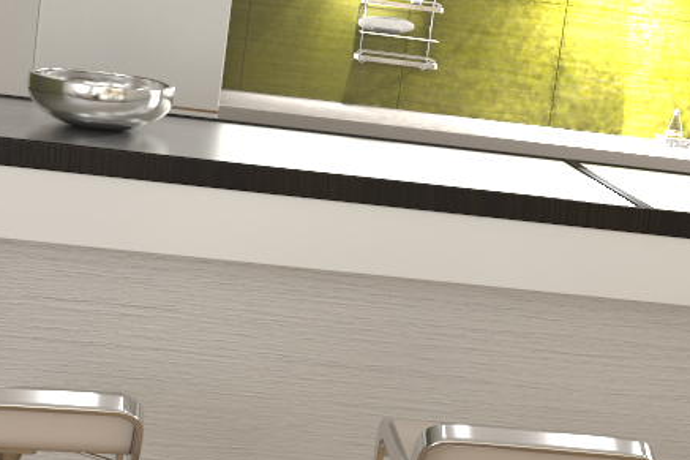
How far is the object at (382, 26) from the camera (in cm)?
450.1
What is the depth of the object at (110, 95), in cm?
303.1
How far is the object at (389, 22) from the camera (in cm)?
450.2
